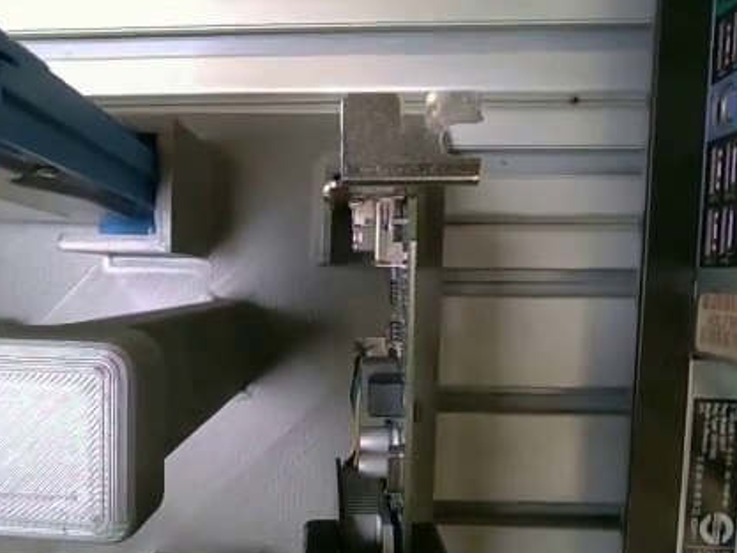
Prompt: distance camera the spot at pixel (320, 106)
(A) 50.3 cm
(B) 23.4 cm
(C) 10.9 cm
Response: (B)

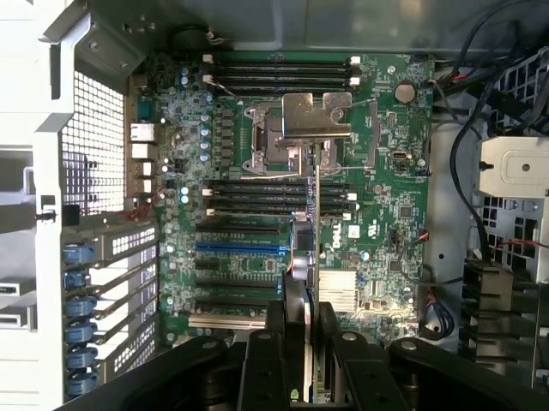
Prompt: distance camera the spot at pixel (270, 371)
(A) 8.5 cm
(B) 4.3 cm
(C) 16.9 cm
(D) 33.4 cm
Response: (A)

